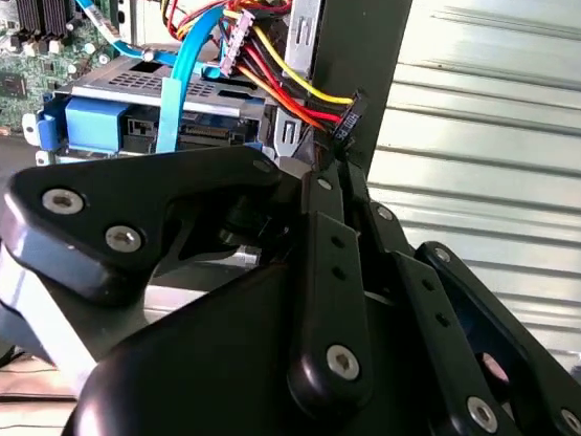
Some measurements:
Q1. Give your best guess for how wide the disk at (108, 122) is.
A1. 0.028m or so.

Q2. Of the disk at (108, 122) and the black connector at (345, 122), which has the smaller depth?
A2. Pretty sure it's the black connector.

